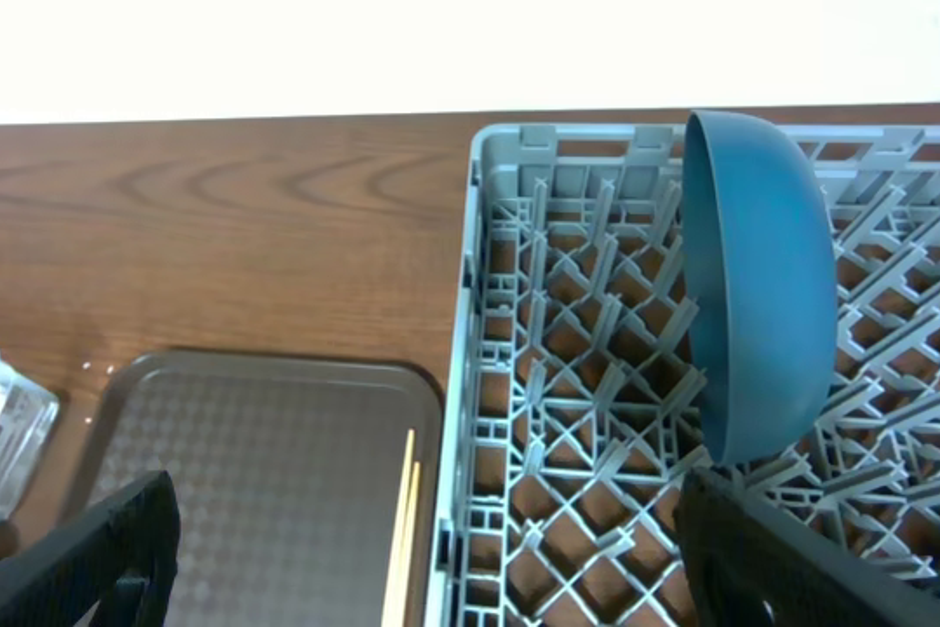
The plate at (759, 262) appears at a camera distance of 23.5cm.
To be in line with the plate at (759, 262), the fingertips should slide 13.6cm to the right.
